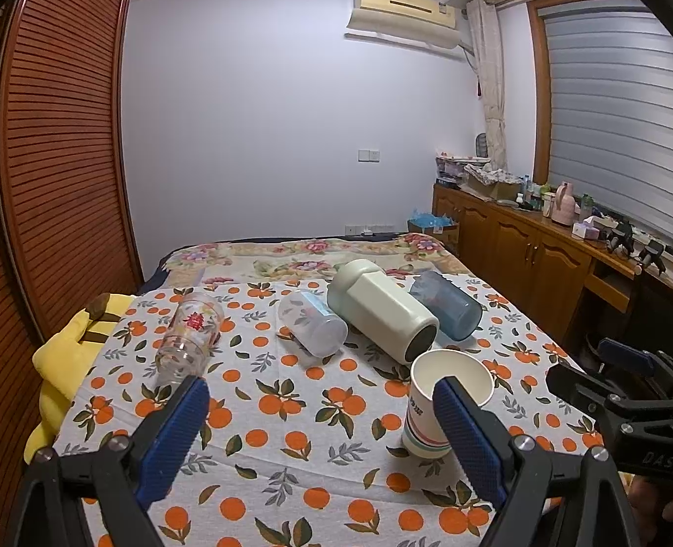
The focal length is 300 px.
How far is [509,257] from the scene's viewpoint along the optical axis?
1615mm

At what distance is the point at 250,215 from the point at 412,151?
4.588 feet

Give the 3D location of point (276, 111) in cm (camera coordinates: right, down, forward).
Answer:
(-42.0, -118.6, 194.1)

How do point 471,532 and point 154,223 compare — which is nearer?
point 471,532

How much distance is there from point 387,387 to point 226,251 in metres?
1.229

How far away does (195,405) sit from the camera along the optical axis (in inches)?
3.70

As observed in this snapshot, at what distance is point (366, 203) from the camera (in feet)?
7.839

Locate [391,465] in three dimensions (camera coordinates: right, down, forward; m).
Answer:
(0.051, 0.166, 0.224)

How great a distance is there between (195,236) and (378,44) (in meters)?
2.113

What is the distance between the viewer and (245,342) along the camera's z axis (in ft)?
1.230

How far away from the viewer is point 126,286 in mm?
1060

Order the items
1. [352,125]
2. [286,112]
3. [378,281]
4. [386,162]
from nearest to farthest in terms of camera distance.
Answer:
[378,281] → [286,112] → [352,125] → [386,162]

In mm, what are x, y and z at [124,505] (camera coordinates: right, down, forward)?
(-47, 51, 39)

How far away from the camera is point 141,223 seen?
2016 mm

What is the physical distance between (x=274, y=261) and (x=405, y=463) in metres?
1.181

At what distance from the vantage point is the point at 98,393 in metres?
0.252

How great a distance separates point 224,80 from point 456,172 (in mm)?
1853

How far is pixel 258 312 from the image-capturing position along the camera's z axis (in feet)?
1.454

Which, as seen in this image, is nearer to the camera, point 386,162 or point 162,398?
point 162,398

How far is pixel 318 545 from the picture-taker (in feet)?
0.500

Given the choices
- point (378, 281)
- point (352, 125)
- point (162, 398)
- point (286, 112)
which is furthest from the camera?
point (352, 125)

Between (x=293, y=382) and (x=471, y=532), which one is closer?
(x=471, y=532)

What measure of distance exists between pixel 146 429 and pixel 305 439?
20.9 cm
